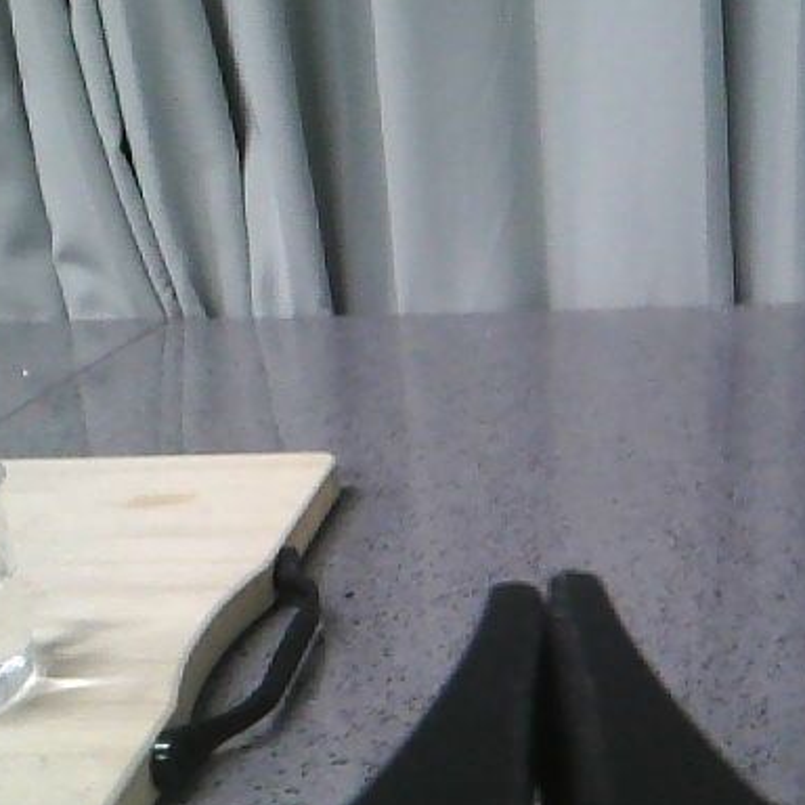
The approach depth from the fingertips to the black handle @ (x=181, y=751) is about 0.116 metres.
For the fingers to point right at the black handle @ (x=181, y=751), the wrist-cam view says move down.
